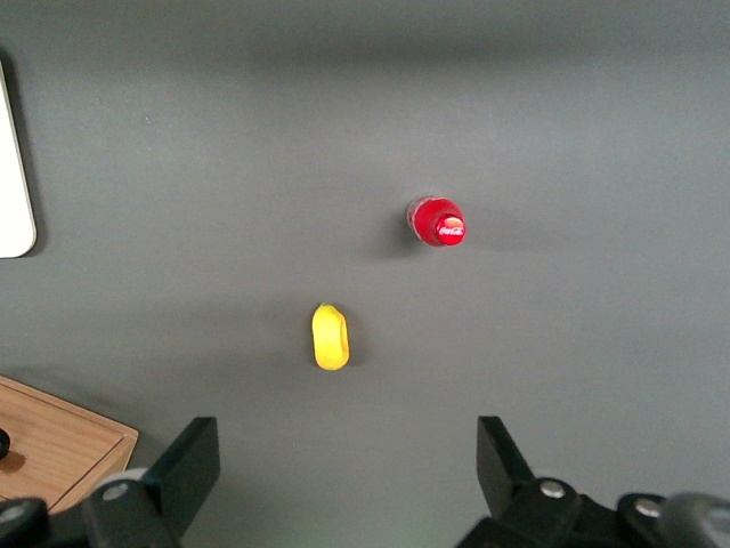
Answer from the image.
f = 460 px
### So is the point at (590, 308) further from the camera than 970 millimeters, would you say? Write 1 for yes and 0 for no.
0

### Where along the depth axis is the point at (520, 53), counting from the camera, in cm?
54.4 centimeters

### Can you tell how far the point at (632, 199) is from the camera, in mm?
587 millimeters

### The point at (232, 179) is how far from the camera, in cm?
56.2 centimeters

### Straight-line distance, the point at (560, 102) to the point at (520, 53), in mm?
77 millimeters

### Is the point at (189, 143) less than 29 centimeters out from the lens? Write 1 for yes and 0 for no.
0

